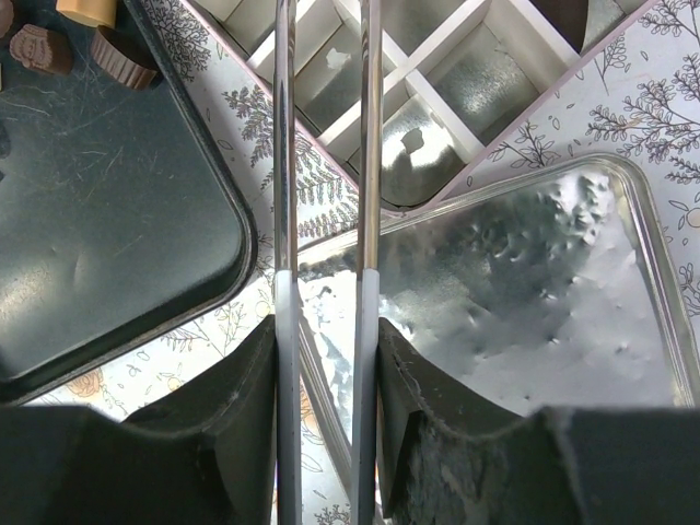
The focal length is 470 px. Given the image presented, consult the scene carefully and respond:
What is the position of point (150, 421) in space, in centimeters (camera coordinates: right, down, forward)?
(-2.9, 2.3, 6.6)

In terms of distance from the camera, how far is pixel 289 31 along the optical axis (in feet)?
0.42

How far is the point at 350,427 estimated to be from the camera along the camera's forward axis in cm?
26.7

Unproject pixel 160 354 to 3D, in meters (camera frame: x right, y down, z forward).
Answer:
(-0.115, 0.056, 0.281)

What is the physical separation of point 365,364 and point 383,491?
0.092 ft

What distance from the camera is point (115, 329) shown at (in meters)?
0.28

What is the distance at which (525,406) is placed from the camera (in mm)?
250

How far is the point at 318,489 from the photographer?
28.1 cm

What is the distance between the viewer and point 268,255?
0.849ft

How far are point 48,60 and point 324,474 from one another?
0.902ft

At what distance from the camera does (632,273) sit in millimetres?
231

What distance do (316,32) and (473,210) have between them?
4.38 inches

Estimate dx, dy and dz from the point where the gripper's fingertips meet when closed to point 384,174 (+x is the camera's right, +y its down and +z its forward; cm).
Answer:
(2.4, -6.4, 9.1)

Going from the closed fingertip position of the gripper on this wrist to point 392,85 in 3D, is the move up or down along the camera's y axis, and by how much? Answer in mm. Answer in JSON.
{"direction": "up", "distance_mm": 88}

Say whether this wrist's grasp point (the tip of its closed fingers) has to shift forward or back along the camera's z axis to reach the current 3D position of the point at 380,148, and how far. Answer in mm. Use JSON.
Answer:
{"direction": "back", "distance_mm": 21}

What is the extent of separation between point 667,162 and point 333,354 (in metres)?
0.19

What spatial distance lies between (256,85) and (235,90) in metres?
0.01

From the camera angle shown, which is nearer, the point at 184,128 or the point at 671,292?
the point at 671,292

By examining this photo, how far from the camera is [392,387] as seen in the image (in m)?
0.09

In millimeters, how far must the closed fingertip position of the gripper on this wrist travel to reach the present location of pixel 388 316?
107

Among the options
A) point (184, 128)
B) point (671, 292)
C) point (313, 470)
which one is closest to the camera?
point (671, 292)

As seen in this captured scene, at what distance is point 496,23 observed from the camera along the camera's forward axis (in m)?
0.20

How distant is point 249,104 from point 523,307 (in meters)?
0.17

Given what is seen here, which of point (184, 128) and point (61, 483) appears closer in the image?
point (61, 483)

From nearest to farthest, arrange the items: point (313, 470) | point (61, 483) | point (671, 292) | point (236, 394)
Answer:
point (61, 483), point (236, 394), point (671, 292), point (313, 470)

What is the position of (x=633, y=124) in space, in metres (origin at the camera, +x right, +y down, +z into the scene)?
(0.130, -0.063, 0.221)

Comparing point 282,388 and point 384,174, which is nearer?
point 282,388
